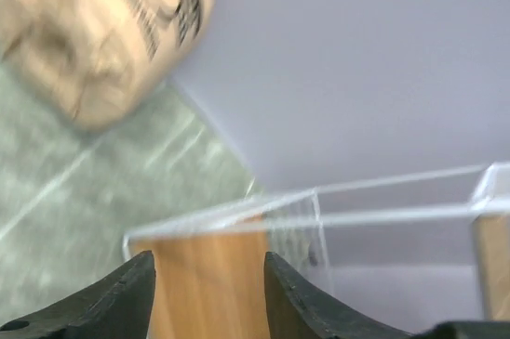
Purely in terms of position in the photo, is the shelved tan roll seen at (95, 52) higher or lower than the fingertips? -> higher
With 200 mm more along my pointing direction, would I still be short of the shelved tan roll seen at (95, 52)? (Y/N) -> N
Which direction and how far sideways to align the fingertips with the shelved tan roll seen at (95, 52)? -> left by 6.1 cm
